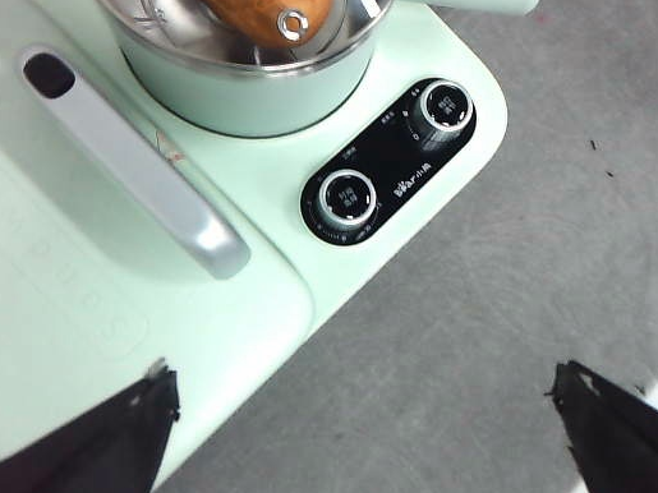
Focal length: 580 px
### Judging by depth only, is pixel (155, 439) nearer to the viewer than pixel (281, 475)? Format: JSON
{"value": true}

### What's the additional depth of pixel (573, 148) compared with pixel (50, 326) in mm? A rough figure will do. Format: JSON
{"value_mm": 140}

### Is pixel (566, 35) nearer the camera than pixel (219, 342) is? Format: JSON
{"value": false}

